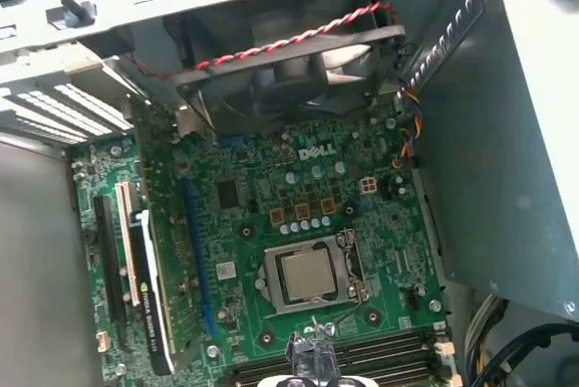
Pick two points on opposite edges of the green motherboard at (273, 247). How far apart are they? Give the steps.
Actual size ~ 24.4 cm
Edge pixels: (89, 268), (426, 230)
Size in the image = sqrt((426 - 89)**2 + (268 - 230)**2) = 339 px
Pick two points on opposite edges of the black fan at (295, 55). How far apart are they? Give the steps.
Actual size ~ 8.8 cm
Edge pixels: (175, 82), (403, 32)
Size in the image = sqrt((403 - 175)**2 + (82 - 32)**2) = 233 px
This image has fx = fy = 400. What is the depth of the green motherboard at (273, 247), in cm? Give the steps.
Distance from the camera = focal length * actual size / size in the image = 400 * 24.4 / 339 = 28.8 cm
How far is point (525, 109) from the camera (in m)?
0.150
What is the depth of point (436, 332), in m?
0.267
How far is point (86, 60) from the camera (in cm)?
18.6
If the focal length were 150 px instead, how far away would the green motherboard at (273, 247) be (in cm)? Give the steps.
Distance from the camera = focal length * actual size / size in the image = 150 * 24.4 / 339 = 10.8 cm
